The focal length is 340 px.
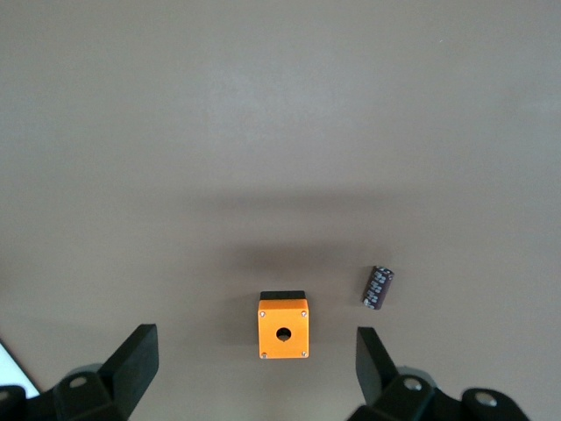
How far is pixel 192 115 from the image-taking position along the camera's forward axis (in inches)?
19.08

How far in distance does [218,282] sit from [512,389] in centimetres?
53.9

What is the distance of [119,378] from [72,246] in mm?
486

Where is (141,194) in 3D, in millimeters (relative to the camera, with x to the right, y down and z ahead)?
(-211, -26, 506)

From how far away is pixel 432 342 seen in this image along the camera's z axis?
0.563 m

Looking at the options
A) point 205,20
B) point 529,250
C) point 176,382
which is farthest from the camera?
point 176,382

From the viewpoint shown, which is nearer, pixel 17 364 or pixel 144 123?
pixel 144 123

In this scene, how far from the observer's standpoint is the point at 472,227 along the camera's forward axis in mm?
524

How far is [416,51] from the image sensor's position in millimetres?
472

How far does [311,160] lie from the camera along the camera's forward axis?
1.640 feet

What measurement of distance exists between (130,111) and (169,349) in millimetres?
380

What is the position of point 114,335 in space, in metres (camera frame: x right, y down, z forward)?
(-0.276, 0.203, 0.552)

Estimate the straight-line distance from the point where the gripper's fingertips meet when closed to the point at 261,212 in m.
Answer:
0.356

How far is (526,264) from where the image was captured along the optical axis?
0.538 m

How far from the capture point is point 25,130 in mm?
485

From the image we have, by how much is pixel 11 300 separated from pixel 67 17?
437mm

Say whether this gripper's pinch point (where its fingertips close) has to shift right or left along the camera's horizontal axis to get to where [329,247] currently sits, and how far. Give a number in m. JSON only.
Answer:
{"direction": "right", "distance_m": 0.083}

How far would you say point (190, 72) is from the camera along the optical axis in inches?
18.63

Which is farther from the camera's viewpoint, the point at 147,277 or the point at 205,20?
the point at 147,277

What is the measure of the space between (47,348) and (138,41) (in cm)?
50.7

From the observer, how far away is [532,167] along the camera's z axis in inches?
19.95

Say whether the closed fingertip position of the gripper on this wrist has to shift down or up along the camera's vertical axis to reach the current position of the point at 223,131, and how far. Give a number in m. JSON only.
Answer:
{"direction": "up", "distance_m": 0.176}

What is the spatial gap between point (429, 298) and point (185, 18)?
55.6 cm

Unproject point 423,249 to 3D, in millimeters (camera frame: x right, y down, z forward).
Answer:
(221, 59, 530)

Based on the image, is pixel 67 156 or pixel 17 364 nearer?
pixel 67 156

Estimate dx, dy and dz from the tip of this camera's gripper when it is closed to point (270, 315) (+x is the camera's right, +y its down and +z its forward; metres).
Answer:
(-0.007, 0.088, 0.320)

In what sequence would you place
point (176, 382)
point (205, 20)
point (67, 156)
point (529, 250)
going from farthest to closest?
point (176, 382) → point (529, 250) → point (67, 156) → point (205, 20)
